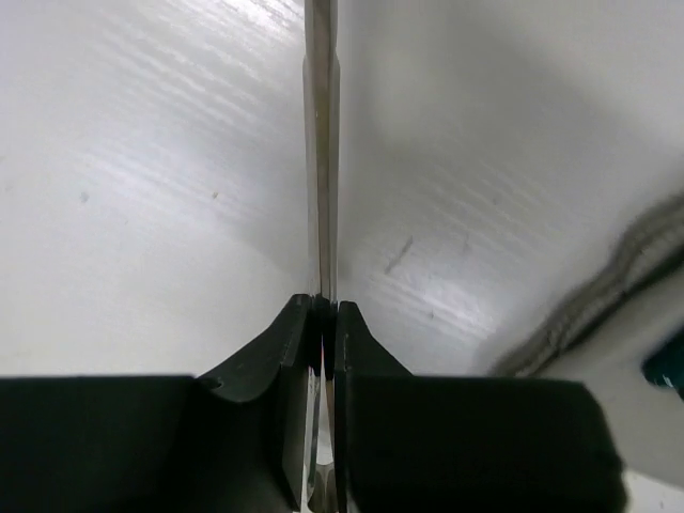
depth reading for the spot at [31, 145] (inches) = 5.1
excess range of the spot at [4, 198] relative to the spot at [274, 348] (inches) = 1.7
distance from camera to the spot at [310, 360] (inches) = 4.9
